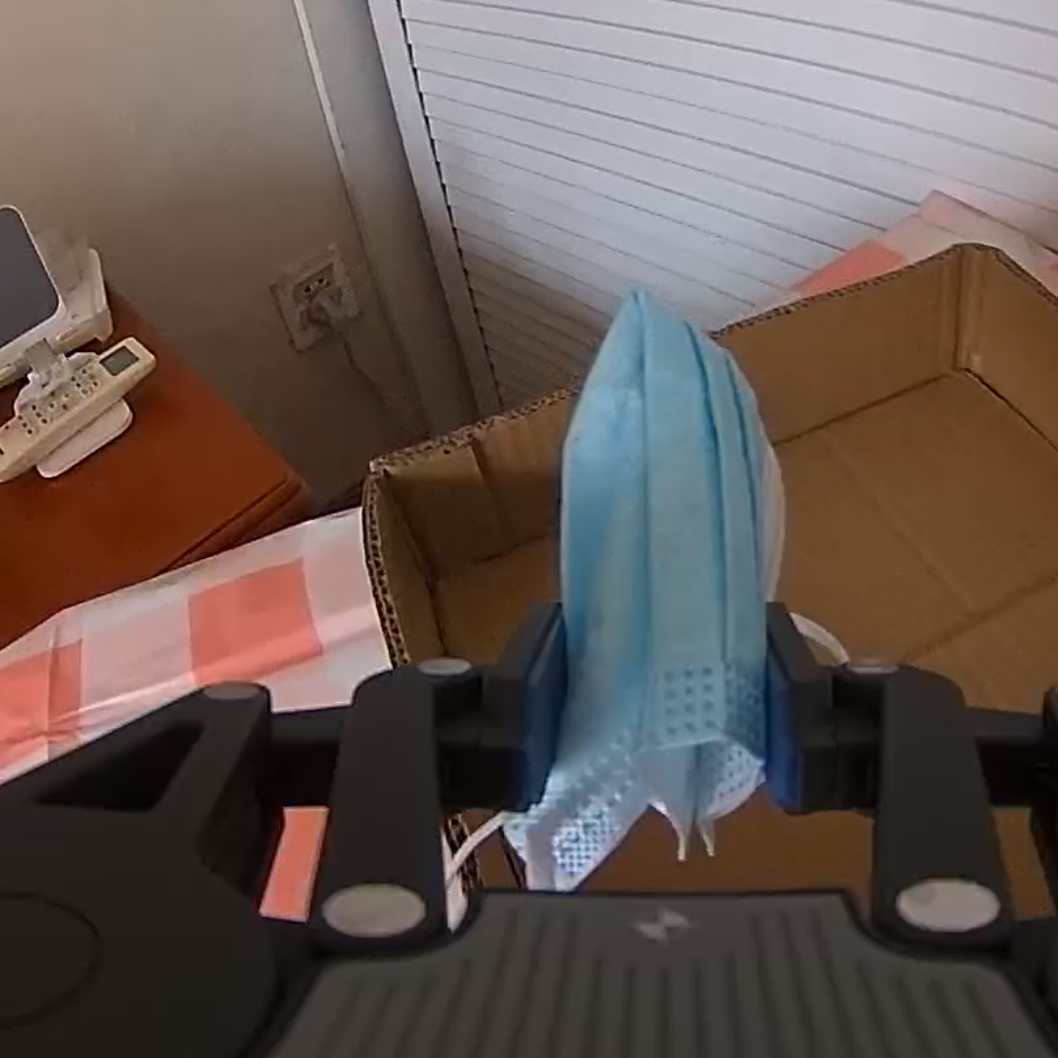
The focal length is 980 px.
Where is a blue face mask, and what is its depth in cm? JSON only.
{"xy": [667, 549], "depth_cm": 13.3}
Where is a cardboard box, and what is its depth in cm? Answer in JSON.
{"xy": [1040, 483], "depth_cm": 35.1}
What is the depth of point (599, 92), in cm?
70.6
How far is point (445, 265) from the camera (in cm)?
102.9
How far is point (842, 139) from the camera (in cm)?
57.3
